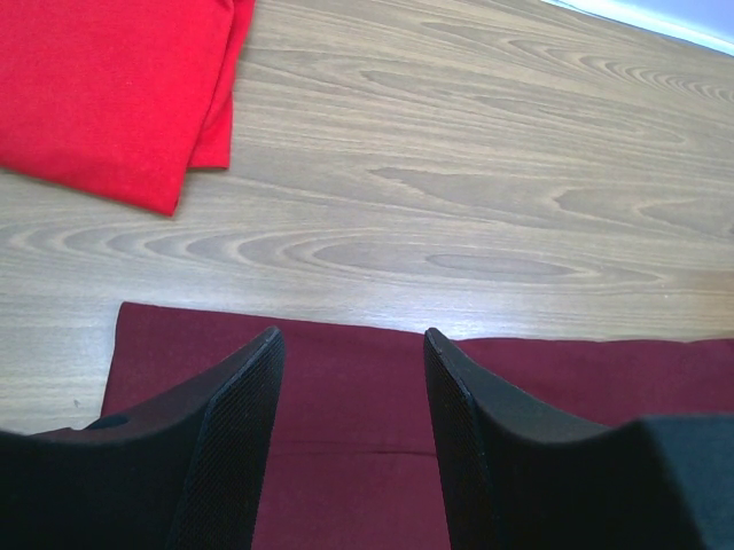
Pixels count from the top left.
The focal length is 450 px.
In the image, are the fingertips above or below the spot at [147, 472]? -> above
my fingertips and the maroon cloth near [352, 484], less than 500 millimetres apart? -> yes
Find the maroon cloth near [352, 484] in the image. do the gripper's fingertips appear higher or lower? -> higher
